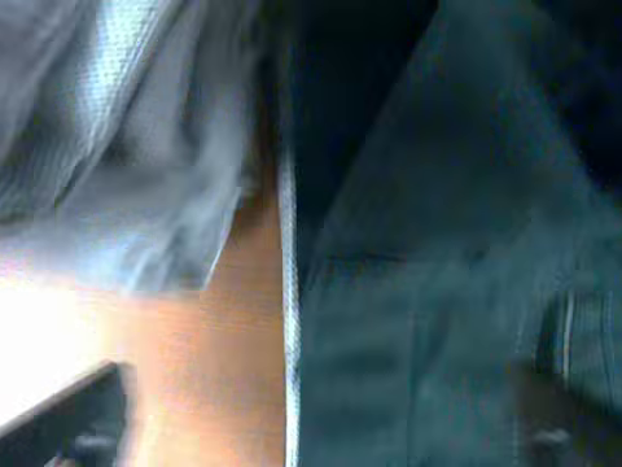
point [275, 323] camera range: 174 mm.
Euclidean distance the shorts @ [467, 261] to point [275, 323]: 84 mm.
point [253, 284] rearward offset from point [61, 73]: 73 mm.
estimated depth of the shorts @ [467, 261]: 174 mm.
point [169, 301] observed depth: 167 mm.
